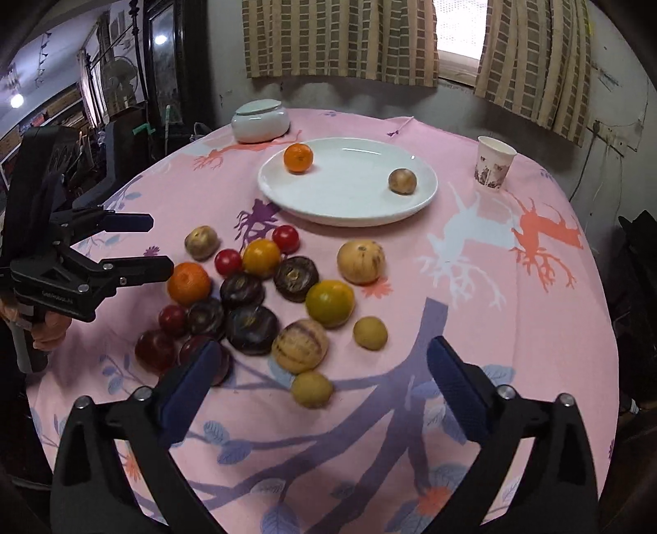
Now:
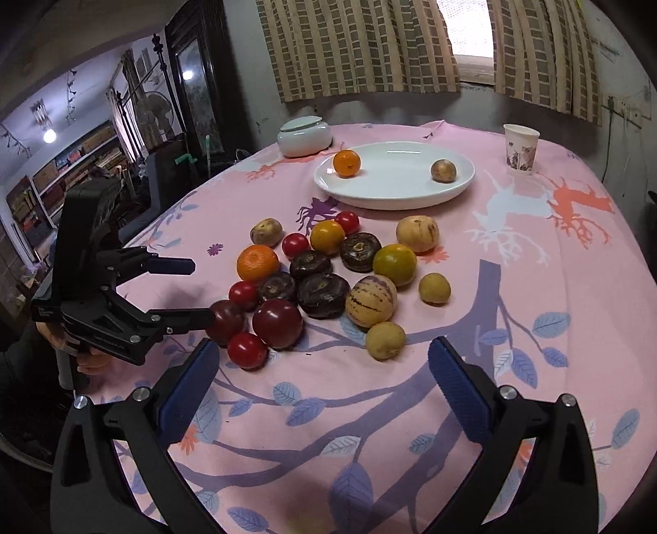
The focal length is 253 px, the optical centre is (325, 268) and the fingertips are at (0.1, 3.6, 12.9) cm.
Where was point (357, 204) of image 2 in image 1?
[299, 216]
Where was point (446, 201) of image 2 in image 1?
[399, 220]
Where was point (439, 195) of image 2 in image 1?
[393, 215]
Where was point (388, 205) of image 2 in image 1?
[333, 221]
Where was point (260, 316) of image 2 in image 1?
[186, 352]
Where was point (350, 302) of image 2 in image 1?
[275, 350]
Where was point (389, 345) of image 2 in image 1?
[313, 400]
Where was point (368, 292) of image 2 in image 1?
[294, 344]
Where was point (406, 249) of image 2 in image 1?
[344, 287]
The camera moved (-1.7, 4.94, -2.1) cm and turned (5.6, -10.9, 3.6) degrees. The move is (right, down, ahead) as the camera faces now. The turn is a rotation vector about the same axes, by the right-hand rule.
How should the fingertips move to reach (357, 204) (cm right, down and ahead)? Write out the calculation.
In image 1: (299, 216)
Lens distortion: small
Corrected for the turn = (299, 216) rotated by (-5.6, 10.9, -3.6) degrees = (345, 242)
Parallax in y = 242 − 204 = 38 px
Pixels from centre = 242 − 268 = -26 px
Depth = (focal length × move down − pixels from centre × move ahead) ÷ parallax = (253 × 4.94 − (-26) × (-2.1)) ÷ 38 = (1249.82 − 54.6) ÷ 38 = 1195.22 ÷ 38 = 31.5 cm
Right of the camera ≈ 4.0 cm
Down from the camera ≈ -8.2 cm
Offset = (right, down, depth) − fingertips = (4.0, -8.2, 31.5) − (0.1, 3.6, 12.9) = (3.9, -11.8, 18.6) cm
Between the fingers? no
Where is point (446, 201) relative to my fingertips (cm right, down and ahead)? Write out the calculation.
In image 1: (399, 220)
Lens distortion: too large to triangulate
Depth ≈ 28.8 cm
Right of the camera ≈ 15.4 cm
Down from the camera ≈ -8.6 cm
Offset = (right, down, depth) − fingertips = (15.4, -8.6, 28.8) − (0.1, 3.6, 12.9) = (15.3, -12.2, 15.9) cm
Between the fingers? no
